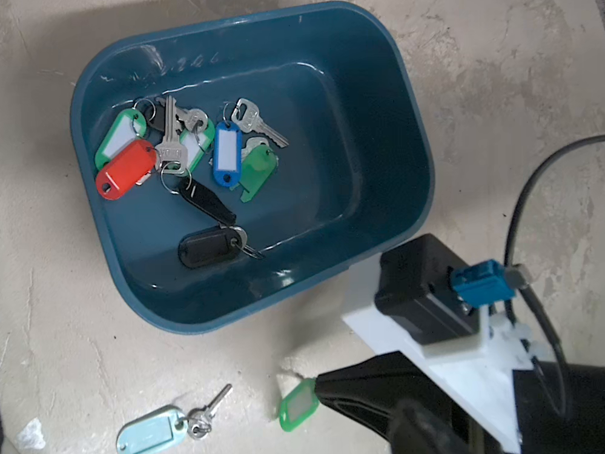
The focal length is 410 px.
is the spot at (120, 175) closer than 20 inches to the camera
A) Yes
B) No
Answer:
A)
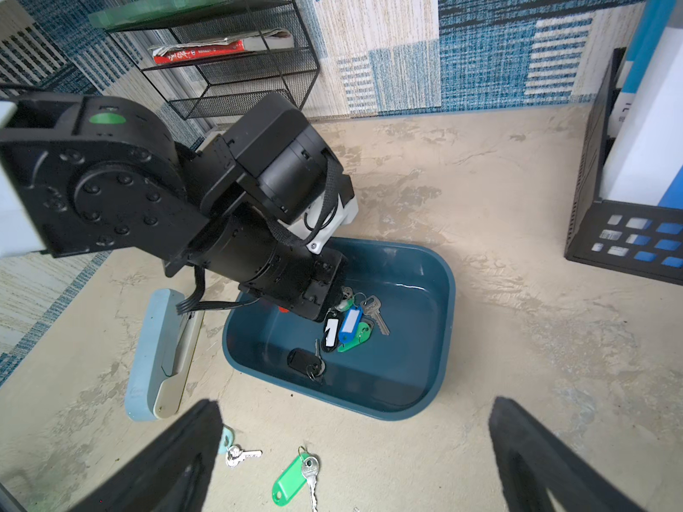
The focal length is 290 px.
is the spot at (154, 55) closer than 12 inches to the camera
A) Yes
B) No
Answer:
B)
